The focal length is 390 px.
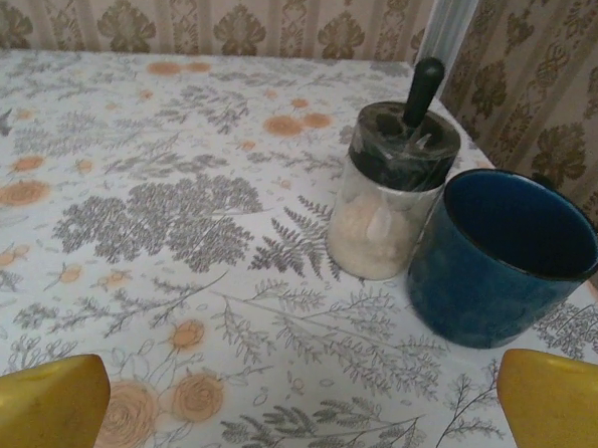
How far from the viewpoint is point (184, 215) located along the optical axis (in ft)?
1.023

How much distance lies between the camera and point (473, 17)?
52.0cm

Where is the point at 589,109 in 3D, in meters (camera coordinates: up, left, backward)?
(0.107, -0.273, -0.365)

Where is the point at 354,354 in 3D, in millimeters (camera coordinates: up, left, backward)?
(-82, -35, -245)

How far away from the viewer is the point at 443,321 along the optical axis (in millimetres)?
249

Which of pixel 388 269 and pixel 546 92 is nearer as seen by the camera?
pixel 388 269

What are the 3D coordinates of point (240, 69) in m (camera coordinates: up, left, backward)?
(0.197, 0.074, -0.498)

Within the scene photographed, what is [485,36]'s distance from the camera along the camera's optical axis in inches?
19.68

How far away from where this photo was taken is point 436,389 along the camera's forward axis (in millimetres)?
235

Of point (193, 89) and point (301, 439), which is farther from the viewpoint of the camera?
point (193, 89)

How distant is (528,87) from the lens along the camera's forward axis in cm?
43.5

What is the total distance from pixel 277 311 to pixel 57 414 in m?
0.188

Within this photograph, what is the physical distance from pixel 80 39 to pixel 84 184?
27.9 centimetres

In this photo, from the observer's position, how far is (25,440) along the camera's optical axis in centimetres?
6.7

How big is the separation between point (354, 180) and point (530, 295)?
0.115 meters

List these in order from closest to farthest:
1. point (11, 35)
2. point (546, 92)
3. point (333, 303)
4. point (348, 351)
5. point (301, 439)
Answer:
point (301, 439) < point (348, 351) < point (333, 303) < point (546, 92) < point (11, 35)

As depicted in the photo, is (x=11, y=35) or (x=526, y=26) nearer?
(x=526, y=26)

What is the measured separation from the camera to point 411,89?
0.215 metres

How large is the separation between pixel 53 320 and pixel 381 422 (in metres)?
0.204

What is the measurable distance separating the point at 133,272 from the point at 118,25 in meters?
0.375

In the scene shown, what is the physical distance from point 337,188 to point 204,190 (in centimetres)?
11.8

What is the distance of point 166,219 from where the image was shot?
0.306 meters

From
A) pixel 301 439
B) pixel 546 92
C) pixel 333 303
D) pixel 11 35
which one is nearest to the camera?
pixel 301 439
